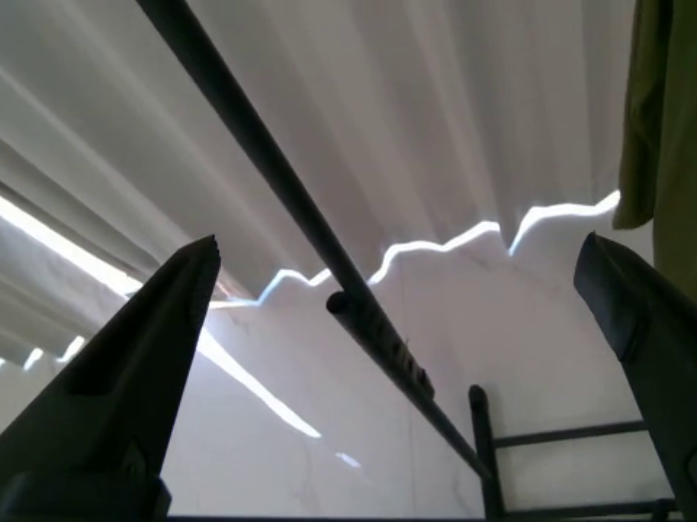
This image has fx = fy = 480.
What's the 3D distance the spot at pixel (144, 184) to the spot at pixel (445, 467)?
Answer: Approx. 97.7 centimeters.
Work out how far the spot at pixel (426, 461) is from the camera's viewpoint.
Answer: Approx. 105.9 centimeters.
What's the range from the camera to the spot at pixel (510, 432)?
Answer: Approx. 101.5 centimeters.
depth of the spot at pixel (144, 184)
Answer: Approx. 117.4 centimeters.
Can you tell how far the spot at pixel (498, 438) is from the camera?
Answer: Approx. 101.6 centimeters.
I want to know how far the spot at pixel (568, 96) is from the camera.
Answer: Approx. 98.5 centimeters.
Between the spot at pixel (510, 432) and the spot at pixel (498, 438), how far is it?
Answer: Approx. 2.8 centimeters.
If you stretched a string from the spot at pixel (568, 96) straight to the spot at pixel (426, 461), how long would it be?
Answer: Approx. 86.1 centimeters.
